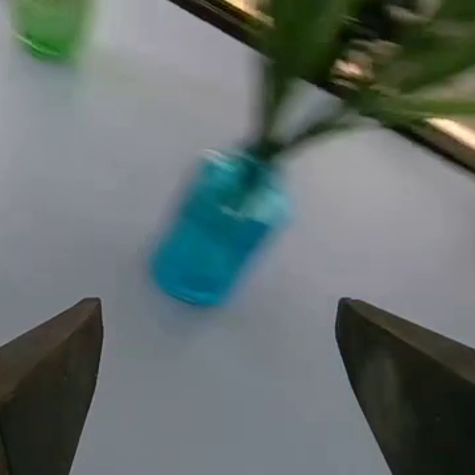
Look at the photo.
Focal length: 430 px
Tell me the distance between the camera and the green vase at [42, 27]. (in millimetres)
390 millimetres
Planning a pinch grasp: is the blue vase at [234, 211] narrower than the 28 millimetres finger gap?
no
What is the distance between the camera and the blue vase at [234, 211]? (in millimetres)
242 millimetres
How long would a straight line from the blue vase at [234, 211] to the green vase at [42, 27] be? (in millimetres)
281 millimetres
